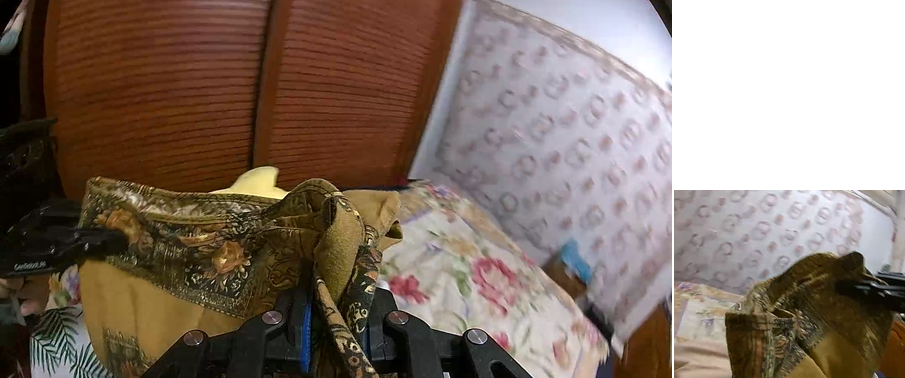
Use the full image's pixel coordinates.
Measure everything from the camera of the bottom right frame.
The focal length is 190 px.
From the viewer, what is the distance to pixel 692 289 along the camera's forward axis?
1.18 metres

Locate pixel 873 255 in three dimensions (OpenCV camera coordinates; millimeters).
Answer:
(1130, -413, 2397)

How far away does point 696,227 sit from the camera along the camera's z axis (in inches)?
69.81

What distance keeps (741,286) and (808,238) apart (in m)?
0.92

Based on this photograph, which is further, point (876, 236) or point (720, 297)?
point (876, 236)

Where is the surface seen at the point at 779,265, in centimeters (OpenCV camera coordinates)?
(-10.2, -20.5, 211.8)

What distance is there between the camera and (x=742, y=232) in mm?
1921

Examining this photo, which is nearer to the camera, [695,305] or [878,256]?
[695,305]

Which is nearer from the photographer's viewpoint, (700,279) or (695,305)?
(695,305)

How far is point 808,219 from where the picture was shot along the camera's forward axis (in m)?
2.06

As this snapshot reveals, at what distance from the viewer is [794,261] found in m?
2.15

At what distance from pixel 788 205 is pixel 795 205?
8.6cm

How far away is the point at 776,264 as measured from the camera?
6.906ft

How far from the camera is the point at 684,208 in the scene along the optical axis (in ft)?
5.51

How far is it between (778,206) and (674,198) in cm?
108.1

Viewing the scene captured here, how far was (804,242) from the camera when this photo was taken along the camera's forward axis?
2119mm

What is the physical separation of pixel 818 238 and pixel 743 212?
0.85 metres

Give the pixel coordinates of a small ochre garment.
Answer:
[807,323]
